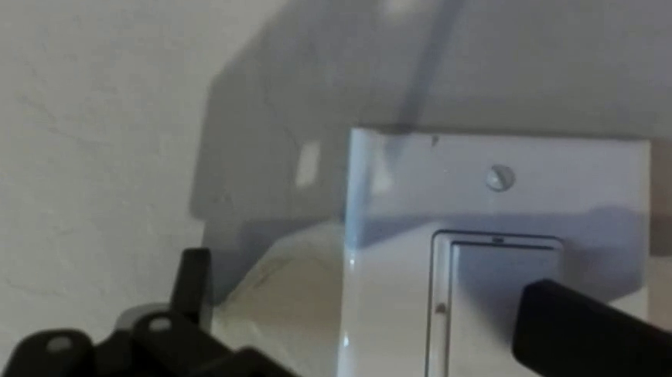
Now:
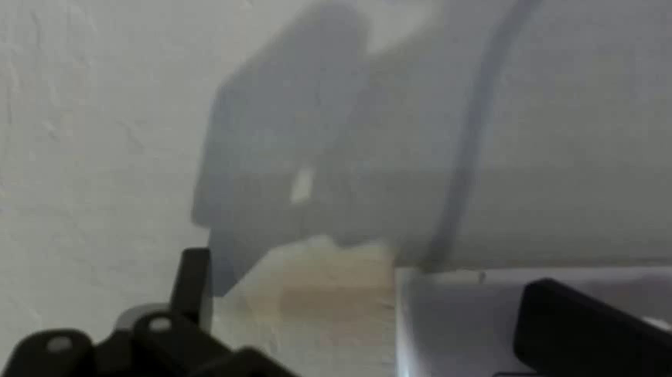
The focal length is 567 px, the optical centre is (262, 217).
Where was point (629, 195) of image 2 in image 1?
[583, 72]
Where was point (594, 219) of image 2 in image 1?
[546, 93]
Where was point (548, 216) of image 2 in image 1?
[504, 88]
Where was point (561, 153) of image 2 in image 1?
[524, 26]
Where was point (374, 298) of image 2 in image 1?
[329, 158]
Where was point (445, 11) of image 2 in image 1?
out of view
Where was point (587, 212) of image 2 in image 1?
[541, 85]
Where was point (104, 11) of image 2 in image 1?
out of view
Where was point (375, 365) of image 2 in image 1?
[324, 222]
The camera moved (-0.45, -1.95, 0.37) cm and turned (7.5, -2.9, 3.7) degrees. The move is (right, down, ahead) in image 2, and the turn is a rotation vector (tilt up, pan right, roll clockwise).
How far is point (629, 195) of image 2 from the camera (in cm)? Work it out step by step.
Match in image 1: (583, 72)
Lens distortion: small
With the camera's turn undone = (583, 72) rotated by (-7.5, 2.9, -3.7) degrees = (605, 125)
Parallax in y = 125 - 195 = -70 px
Pixels from centre = 125 - 217 = -92 px
Depth = (focal length · move down - pixels from centre · move ahead) / parallax = (567 · (-1.95) - (-92) · 0.37) / (-70) = (-1105.65 - (-34.04)) / (-70) = -1071.61 / (-70) = 15.3 cm
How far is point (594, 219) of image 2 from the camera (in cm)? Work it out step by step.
Match in image 1: (546, 93)
Lens distortion: small
With the camera's turn undone = (546, 93) rotated by (-7.5, 2.9, -3.7) degrees = (570, 148)
Parallax in y = 148 - 219 = -71 px
Pixels from centre = 148 - 217 = -69 px
Depth = (focal length · move down - pixels from centre · move ahead) / parallax = (567 · (-1.95) - (-69) · 0.37) / (-71) = (-1105.65 - (-25.53)) / (-71) = -1080.12 / (-71) = 15.2 cm
